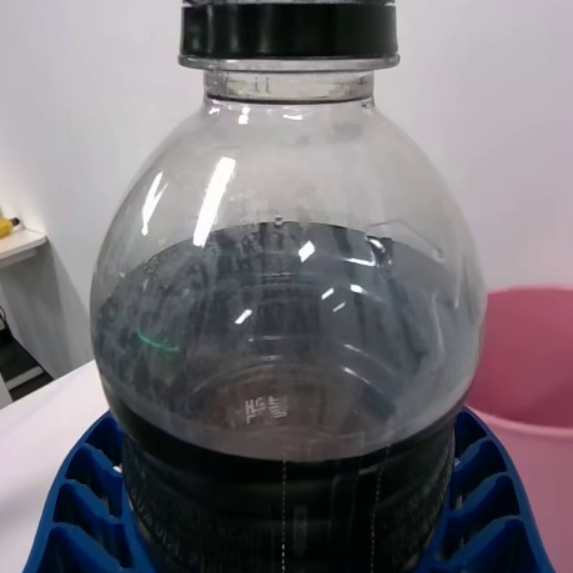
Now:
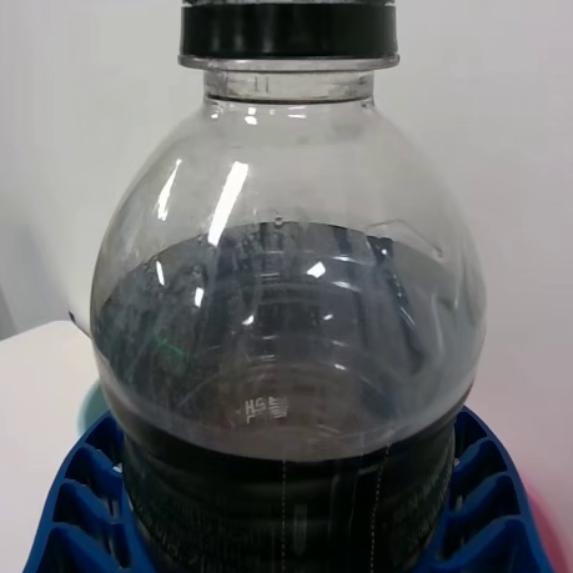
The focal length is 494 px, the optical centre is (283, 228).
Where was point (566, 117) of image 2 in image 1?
out of view
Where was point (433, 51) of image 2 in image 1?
out of view
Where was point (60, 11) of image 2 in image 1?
[147, 37]
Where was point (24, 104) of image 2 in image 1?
[112, 130]
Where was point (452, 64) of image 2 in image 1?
out of view
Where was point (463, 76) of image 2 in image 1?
out of view
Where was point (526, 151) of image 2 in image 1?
out of view
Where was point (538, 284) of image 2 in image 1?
out of view
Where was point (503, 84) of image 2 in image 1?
out of view
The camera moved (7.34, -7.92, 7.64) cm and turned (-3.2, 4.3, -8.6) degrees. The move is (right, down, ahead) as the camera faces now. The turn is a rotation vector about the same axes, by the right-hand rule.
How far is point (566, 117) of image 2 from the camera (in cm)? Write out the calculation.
In image 1: out of view, so can't triangulate
Depth by eye: about 23.3 cm
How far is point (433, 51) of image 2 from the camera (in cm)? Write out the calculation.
In image 1: out of view, so can't triangulate
Depth by eye: about 27.1 cm
